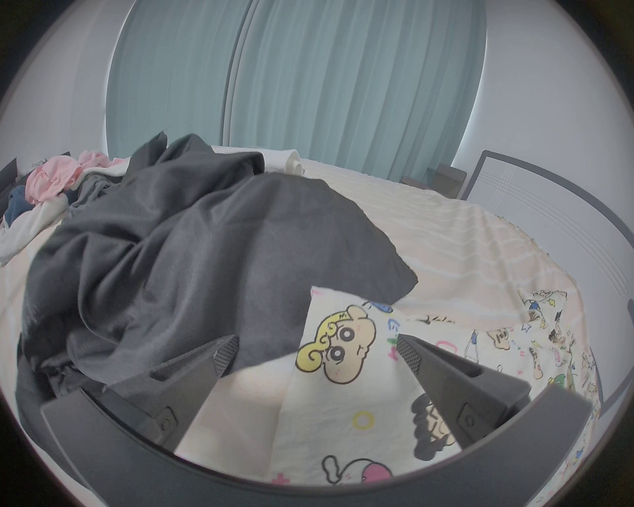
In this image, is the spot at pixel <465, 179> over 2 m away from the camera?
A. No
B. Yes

A. No

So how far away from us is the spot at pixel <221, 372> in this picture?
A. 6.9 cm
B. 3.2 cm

A. 6.9 cm

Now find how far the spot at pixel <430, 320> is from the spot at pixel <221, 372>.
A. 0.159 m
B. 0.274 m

A. 0.159 m

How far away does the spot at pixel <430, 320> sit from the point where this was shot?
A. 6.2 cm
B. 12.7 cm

B. 12.7 cm

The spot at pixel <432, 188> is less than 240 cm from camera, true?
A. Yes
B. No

A. Yes

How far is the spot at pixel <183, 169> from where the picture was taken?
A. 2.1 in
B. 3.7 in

B. 3.7 in

